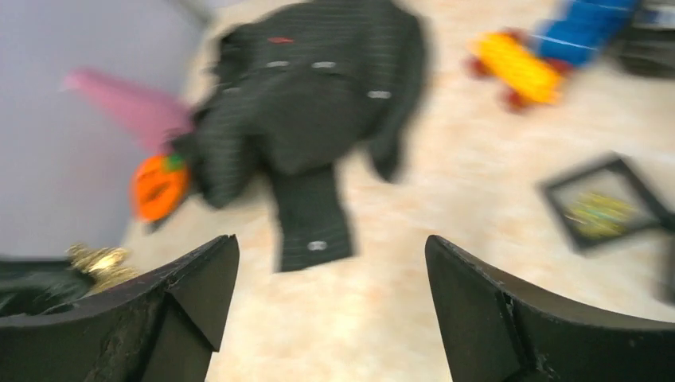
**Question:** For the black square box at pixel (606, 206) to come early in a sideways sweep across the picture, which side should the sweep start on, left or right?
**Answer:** right

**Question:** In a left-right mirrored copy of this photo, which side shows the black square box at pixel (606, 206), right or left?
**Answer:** left

